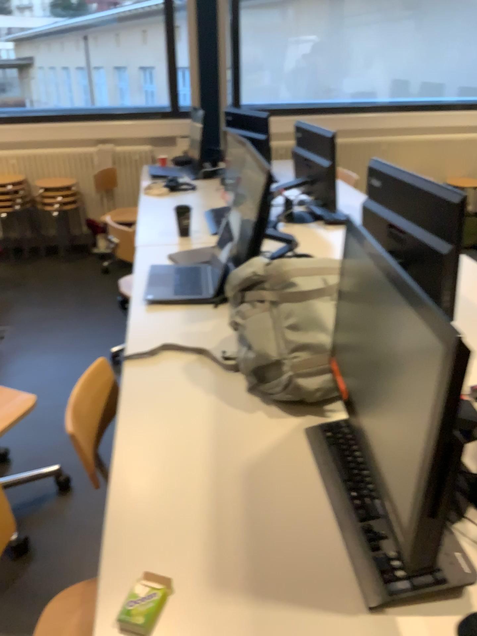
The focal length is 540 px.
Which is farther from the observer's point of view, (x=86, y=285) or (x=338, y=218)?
(x=86, y=285)

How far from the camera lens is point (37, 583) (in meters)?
1.68

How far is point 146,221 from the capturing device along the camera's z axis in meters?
2.81

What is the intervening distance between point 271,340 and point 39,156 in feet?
12.7

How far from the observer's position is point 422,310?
769 millimetres

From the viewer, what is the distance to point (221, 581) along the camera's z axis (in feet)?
2.85

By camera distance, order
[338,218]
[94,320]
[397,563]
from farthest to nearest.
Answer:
[94,320] → [338,218] → [397,563]

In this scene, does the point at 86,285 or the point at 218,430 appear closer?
the point at 218,430

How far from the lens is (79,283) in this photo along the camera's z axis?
4.08 m

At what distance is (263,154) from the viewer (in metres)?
3.93

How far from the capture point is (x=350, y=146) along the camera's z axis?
4871 millimetres

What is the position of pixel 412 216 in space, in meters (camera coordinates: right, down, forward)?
(0.51, -0.28, 1.57)

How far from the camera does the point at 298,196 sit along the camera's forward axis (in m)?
3.23

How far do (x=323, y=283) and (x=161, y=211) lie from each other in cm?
173

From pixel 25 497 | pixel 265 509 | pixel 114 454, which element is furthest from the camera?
pixel 25 497

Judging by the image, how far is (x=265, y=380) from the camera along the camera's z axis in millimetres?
1326

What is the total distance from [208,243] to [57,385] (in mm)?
1071

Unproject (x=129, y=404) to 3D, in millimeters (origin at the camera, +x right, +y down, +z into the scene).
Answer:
(-269, 233, 1328)

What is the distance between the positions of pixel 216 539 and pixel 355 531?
0.81ft

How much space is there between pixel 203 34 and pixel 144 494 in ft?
13.6

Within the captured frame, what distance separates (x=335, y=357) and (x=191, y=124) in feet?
12.5

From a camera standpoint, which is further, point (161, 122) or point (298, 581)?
point (161, 122)

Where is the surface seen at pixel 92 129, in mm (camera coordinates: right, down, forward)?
(-1235, -1543, 4543)
